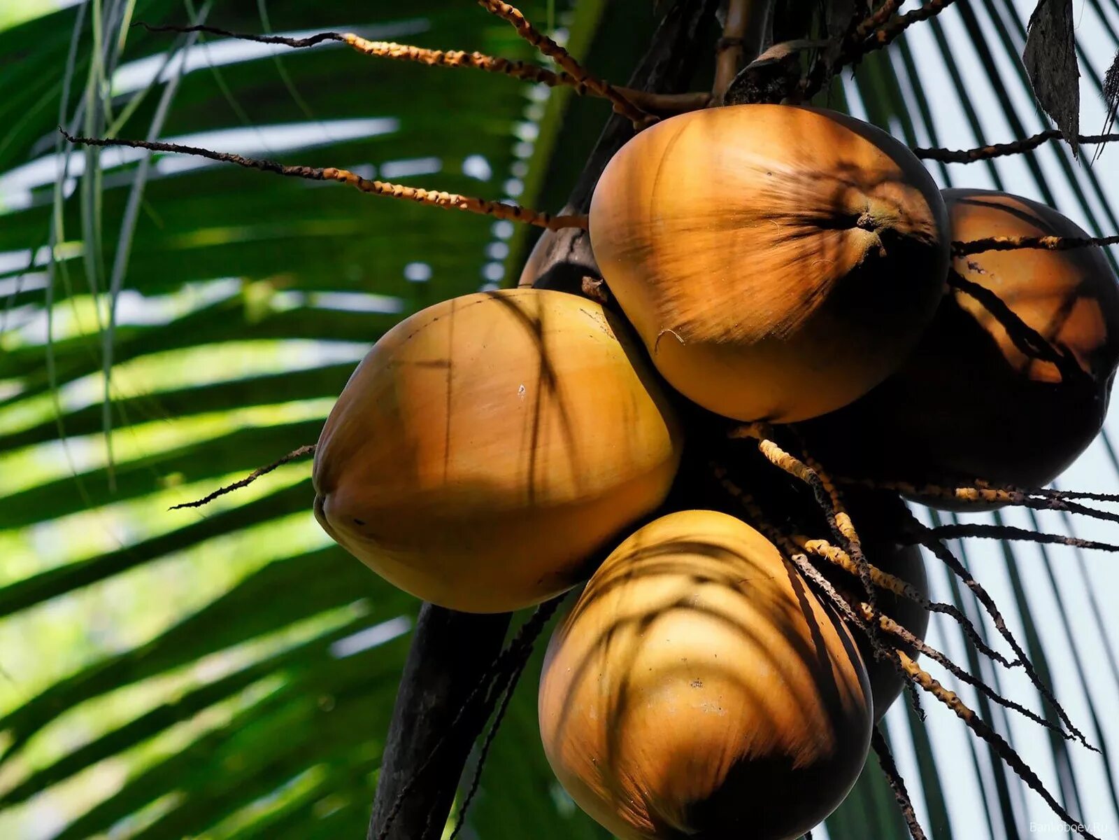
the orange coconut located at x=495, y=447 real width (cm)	18
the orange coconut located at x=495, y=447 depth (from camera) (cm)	93
